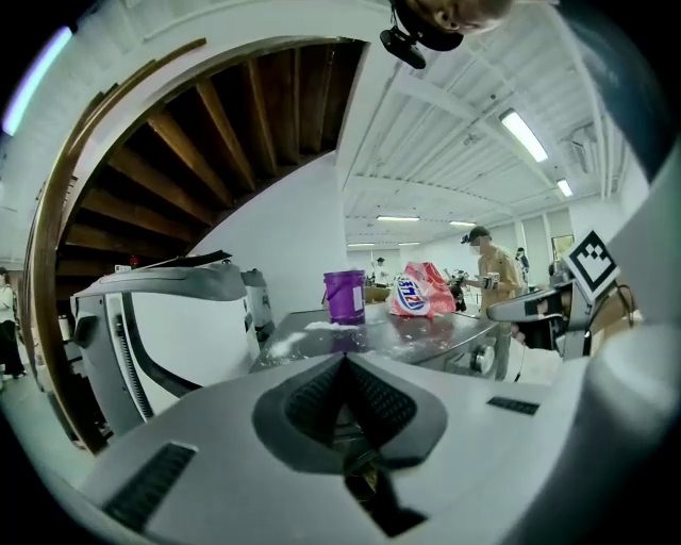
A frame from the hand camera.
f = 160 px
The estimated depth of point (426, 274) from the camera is 0.477 meters.
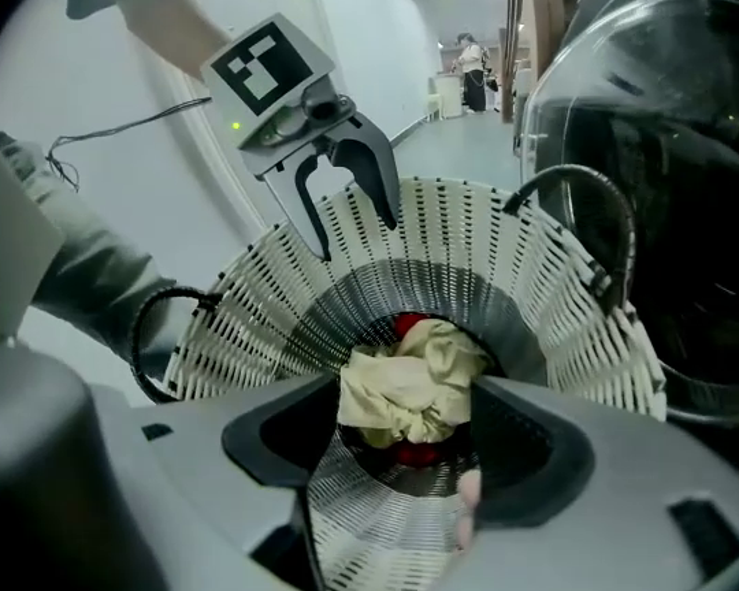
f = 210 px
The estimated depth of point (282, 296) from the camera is 0.297 meters.
